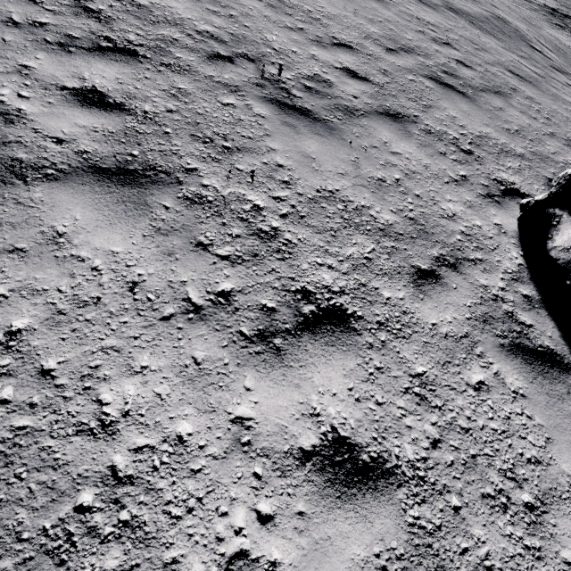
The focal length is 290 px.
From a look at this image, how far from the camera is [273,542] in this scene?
1588 millimetres

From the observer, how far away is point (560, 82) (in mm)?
10367

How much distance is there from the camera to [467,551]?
181 cm

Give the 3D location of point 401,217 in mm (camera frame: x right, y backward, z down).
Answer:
(1400, -3434, -821)

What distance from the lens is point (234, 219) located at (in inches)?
107

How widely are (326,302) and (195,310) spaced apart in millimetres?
1106

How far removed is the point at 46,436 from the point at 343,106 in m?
5.03

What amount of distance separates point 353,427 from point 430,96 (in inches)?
242

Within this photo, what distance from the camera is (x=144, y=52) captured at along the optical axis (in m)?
3.66

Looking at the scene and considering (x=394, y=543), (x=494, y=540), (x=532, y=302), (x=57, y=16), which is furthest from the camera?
(x=57, y=16)

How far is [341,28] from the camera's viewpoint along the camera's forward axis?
5.91 metres

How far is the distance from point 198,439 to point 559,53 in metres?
23.7

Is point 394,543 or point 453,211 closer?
point 394,543

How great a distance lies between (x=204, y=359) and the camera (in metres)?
2.00

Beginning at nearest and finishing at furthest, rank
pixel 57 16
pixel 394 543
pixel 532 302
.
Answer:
1. pixel 394 543
2. pixel 532 302
3. pixel 57 16

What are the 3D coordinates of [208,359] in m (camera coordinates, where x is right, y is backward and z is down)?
(-0.54, -2.00, 0.52)

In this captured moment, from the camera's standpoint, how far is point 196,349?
2.02m

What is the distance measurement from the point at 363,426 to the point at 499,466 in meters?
1.12

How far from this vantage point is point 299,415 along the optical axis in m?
1.97

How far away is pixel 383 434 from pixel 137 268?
2207mm

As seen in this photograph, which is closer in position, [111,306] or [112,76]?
[111,306]

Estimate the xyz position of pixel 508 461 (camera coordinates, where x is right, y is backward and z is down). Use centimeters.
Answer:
(172, -219, 135)

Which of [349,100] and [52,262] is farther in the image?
[349,100]
